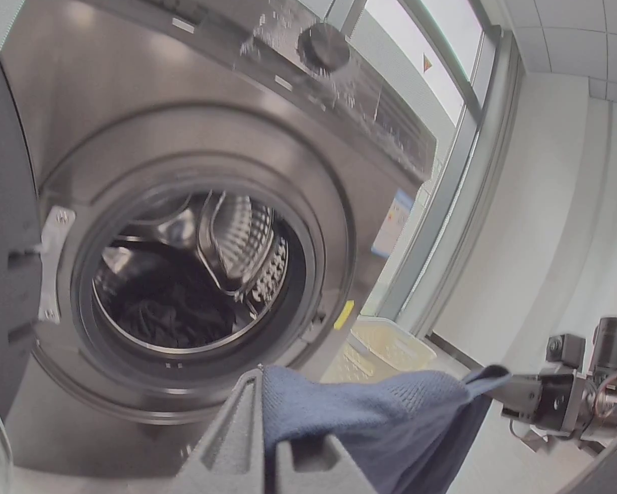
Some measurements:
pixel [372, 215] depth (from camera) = 16.0 in
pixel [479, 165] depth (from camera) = 74.7 in
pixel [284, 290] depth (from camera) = 17.0 in
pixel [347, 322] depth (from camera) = 18.9 in
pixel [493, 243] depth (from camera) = 84.4 in
